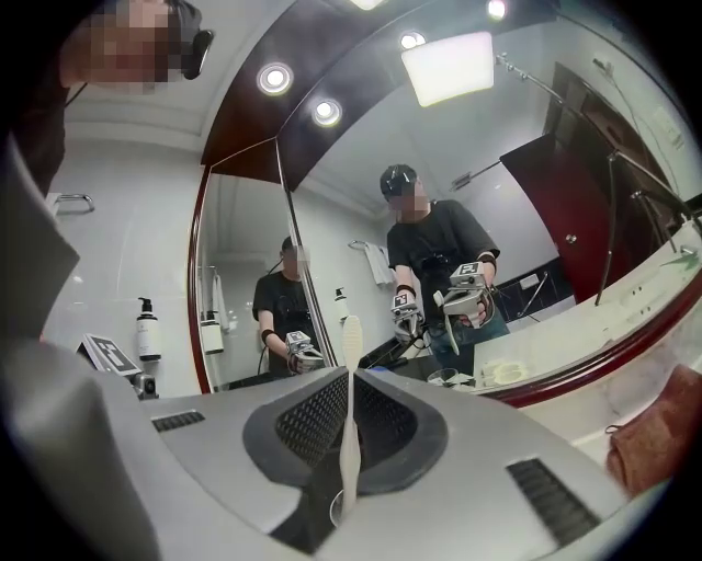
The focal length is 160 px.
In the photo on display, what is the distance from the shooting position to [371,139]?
36.70 inches

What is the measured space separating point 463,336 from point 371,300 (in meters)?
0.61

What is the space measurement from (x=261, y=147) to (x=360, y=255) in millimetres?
943

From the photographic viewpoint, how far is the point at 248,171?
27.32 inches

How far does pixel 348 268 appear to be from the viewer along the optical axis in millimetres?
1087

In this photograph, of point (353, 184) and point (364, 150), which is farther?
point (353, 184)

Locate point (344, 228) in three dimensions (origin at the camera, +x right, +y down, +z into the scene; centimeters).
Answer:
(-6.5, -43.6, 127.9)

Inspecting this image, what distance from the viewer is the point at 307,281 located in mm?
417

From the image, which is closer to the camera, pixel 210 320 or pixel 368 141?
pixel 210 320

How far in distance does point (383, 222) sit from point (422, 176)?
2.159ft

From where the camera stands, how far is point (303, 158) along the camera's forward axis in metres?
0.77

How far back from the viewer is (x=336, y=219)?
1.23m

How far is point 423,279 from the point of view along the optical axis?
78.3 cm

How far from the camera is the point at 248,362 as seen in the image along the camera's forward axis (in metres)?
1.29

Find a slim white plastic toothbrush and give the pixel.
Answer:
[349, 416]

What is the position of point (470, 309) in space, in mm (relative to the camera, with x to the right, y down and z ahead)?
(289, 66, 358)

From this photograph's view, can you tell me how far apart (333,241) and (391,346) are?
82.1 cm

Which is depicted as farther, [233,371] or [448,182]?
[448,182]
